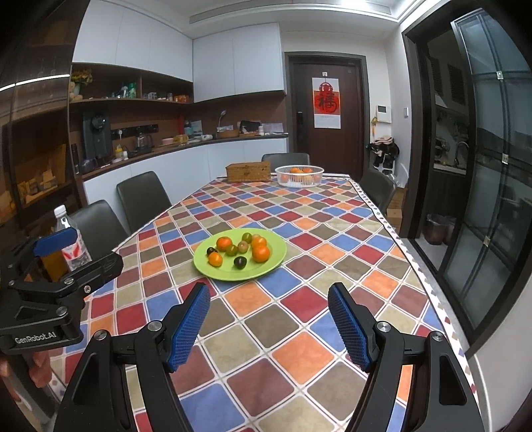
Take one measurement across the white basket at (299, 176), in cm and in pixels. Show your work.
Real span: about 23.9 cm
Edges: (276, 179), (323, 172)
Span in the image = sqrt((323 - 276)^2 + (179 - 172)^2) = 48 px
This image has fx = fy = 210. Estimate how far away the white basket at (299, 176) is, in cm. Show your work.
Depth = focal length * real span / span in the image = 210 * 23.9 / 48 = 104.6 cm
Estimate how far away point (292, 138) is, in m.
2.219
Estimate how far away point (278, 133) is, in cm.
215.3
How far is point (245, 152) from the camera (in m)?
2.098
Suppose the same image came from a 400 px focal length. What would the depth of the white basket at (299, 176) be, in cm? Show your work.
Depth = focal length * real span / span in the image = 400 * 23.9 / 48 = 199.2 cm
